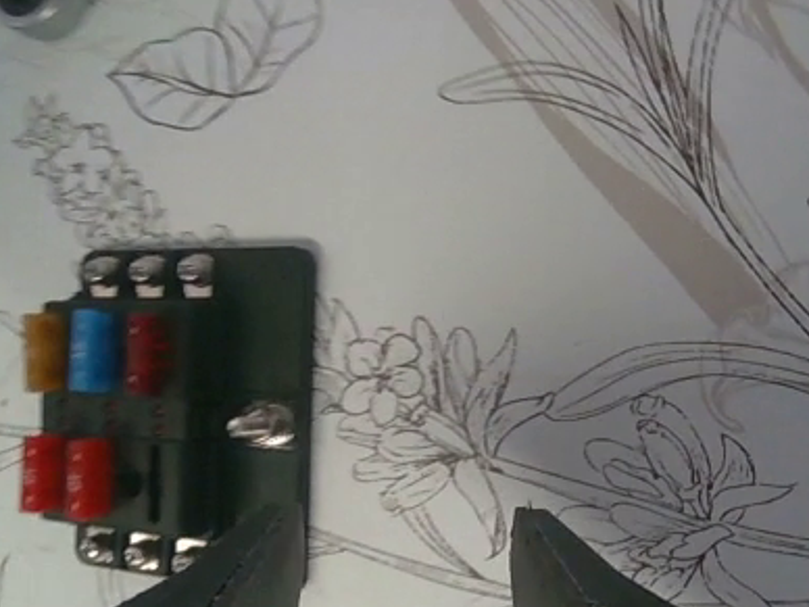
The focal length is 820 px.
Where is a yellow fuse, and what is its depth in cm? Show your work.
Pixel: (42, 328)
Edge pixels: (45, 313), (45, 391)
Size in pixels = 391 - 313 = 78 px
True size ≈ 1.9 cm
Depth = focal length · true size / size in pixels = 820 · 1.9 / 78 = 20.0 cm
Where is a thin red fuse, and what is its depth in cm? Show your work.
Pixel: (42, 451)
Edge pixels: (42, 434), (42, 512)
Size in pixels = 512 - 434 = 78 px
True size ≈ 1.9 cm
Depth = focal length · true size / size in pixels = 820 · 1.9 / 78 = 20.0 cm
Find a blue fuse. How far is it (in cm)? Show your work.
Pixel: (92, 347)
Edge pixels: (94, 309), (94, 393)
Size in pixels = 393 - 309 = 84 px
True size ≈ 1.9 cm
Depth = focal length · true size / size in pixels = 820 · 1.9 / 84 = 18.5 cm
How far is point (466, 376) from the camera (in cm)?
18.7
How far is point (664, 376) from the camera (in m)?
0.170
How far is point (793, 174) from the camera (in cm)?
15.9
